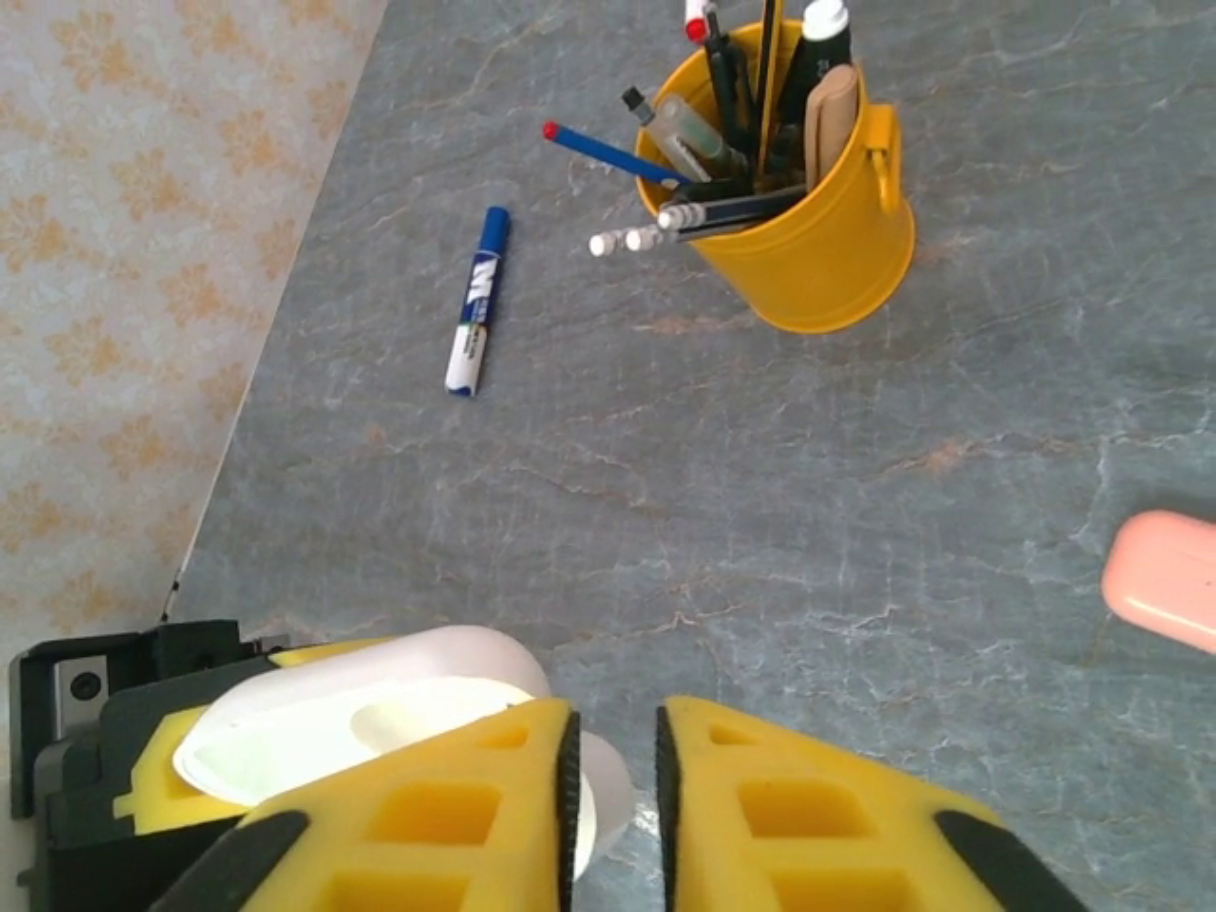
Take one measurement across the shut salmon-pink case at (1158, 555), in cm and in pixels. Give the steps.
Actual size ≈ 4.6 cm
Opposite edges: (1158, 510), (1158, 633)
Apparent size = 633 - 510 = 123 px
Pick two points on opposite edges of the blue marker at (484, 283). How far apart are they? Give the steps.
Actual size ≈ 13.0 cm
Opposite edges: (458, 394), (503, 207)
Apparent size = √((503 - 458)² + (394 - 207)²) = 192 px
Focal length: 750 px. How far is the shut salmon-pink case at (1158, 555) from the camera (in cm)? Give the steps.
Depth = focal length · actual size / apparent size = 750 · 4.6 / 123 = 28.0 cm
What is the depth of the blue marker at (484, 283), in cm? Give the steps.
Depth = focal length · actual size / apparent size = 750 · 13.0 / 192 = 50.8 cm
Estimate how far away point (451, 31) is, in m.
0.58
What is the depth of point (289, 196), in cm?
69.1
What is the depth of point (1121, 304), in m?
0.31
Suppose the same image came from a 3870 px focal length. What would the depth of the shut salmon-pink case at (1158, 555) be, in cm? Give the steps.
Depth = focal length · actual size / apparent size = 3870 · 4.6 / 123 = 144.7 cm
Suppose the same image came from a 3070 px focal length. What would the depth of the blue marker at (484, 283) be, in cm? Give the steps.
Depth = focal length · actual size / apparent size = 3070 · 13.0 / 192 = 207.9 cm
